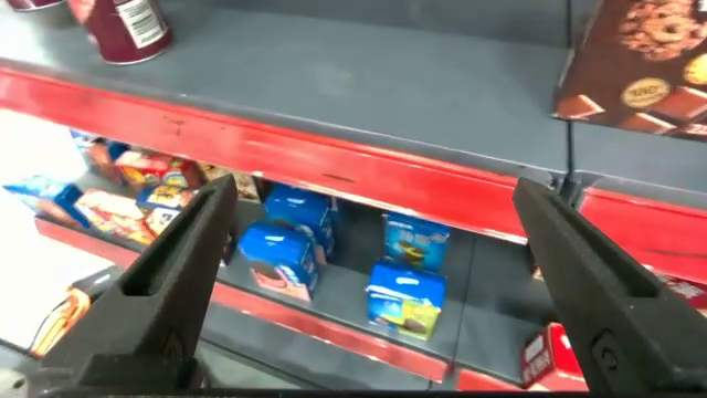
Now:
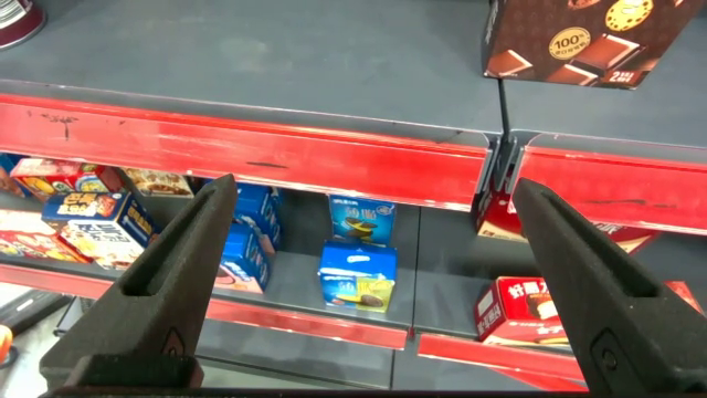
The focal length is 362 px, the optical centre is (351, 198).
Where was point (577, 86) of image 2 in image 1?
[652, 135]
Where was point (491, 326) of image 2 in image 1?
[537, 374]
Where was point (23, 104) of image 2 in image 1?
[151, 106]
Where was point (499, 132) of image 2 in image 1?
[563, 171]
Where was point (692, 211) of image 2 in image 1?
out of view
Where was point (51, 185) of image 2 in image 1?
[144, 176]
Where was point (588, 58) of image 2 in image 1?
[665, 108]
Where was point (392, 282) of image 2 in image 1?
[438, 309]
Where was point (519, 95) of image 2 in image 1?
[588, 138]
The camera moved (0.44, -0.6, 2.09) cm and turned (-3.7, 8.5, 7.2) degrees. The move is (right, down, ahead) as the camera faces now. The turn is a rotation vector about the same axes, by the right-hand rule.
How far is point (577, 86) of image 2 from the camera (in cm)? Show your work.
In image 1: (652, 135)
Lens distortion: small
Corrected for the turn = (652, 135) rotated by (3.7, -8.5, -7.2) degrees = (564, 87)
Parallax in x = 564 - 577 = -13 px
Pixels from centre = 564 - 351 = 213 px
Depth = (focal length · move right - pixels from centre · move ahead) / parallax = (362 · 0.44 - 213 · 2.09) / (-13) = (159.28 - 445.17) / (-13) = -285.89 / (-13) = 22.0 cm
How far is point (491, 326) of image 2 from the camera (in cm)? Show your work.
In image 1: (537, 374)
Lens distortion: small
Corrected for the turn = (537, 374) rotated by (3.7, -8.5, -7.2) degrees = (487, 317)
Parallax in y = 317 - 326 = -9 px, too small to triangulate
Estimated depth ≈ 50.2 cm
